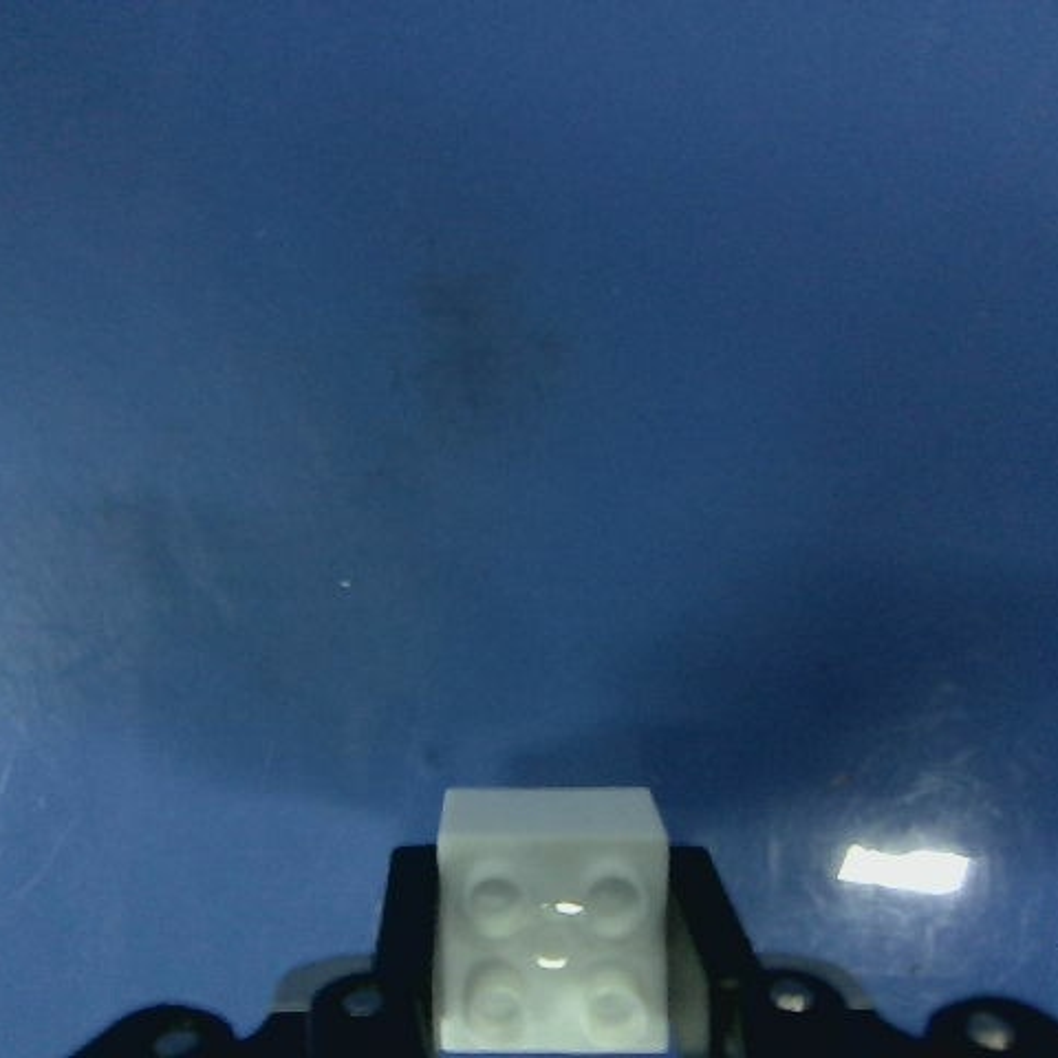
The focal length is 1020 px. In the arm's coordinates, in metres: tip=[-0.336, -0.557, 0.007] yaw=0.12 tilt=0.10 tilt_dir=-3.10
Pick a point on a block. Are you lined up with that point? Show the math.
Block: pixel (549, 942)
Where the gripper would land: (558, 898)
Gap right in the image ≈ -0.001 m
Gap up in the image ≈ 0.001 m
Image right, in the arm's axes = (cos(yaw), sin(yaw)) = (cos(0.12), sin(0.12)) = (0.993, 0.120)
Image up, in the arm's axes = (-sin(yaw), cos(yaw)) = (-0.120, 0.993)
Move = gap right * image right + gap up * image up = -0.001 * (0.993, 0.120) + 0.001 * (-0.120, 0.993) = (-0.001, 0.001) m
Goal = tip + move = (-0.336, -0.557) + (-0.001, 0.001) = (-0.337, -0.556) m
Distance to move = sqrt((-0.001)^2 + 0.001^2) = 0.001 m
Lined up (within 0.02 m)? 0.001 < 0.02, so yes
